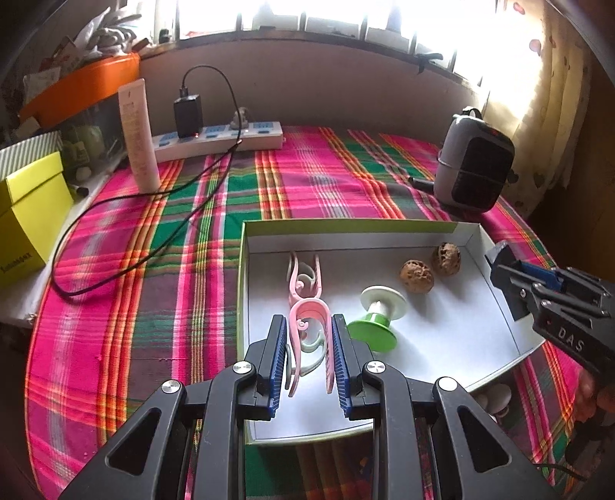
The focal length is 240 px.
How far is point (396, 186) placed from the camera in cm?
29.0

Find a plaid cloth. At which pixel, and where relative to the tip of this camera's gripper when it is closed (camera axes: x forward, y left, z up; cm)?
(153, 269), offset (4.4, 13.4, 2.8)

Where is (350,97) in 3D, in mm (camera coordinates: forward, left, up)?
(448, -99, 380)

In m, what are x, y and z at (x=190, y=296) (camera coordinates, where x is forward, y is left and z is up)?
(0.164, 0.090, -0.027)

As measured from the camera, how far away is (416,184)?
30.6cm

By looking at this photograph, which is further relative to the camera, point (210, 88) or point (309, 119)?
point (309, 119)

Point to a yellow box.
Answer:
(30, 215)

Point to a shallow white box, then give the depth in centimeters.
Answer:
(499, 307), 18.0 centimeters

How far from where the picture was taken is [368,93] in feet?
1.45

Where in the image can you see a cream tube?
(138, 134)

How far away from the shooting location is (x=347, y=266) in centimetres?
19.5

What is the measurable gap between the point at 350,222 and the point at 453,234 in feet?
0.40

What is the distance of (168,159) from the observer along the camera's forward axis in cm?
30.4

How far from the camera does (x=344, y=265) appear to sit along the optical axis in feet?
0.64

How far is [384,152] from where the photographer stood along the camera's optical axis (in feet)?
1.26

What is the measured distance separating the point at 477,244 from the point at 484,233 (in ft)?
0.06

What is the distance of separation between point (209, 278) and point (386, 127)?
56.1cm

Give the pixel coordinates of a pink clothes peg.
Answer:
(310, 327)

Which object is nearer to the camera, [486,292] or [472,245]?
[486,292]

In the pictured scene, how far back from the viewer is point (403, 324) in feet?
0.54

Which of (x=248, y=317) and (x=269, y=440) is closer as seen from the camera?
(x=269, y=440)

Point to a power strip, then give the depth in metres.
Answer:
(218, 139), 0.306 metres

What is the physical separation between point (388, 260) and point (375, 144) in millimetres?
309
